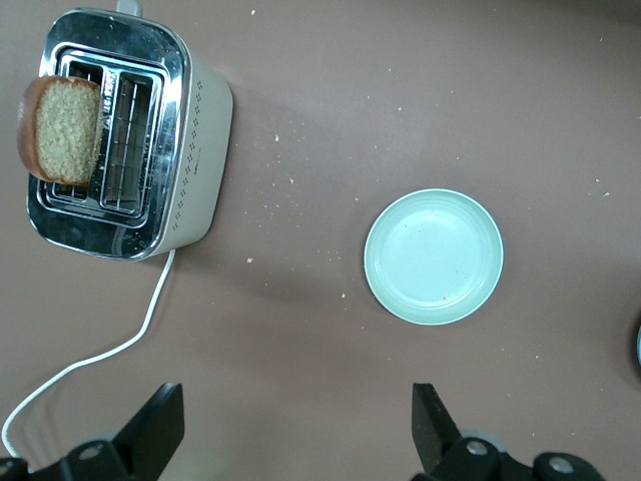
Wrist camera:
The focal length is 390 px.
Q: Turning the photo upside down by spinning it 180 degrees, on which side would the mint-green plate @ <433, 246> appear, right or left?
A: left
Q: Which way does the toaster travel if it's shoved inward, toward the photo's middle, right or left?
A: right
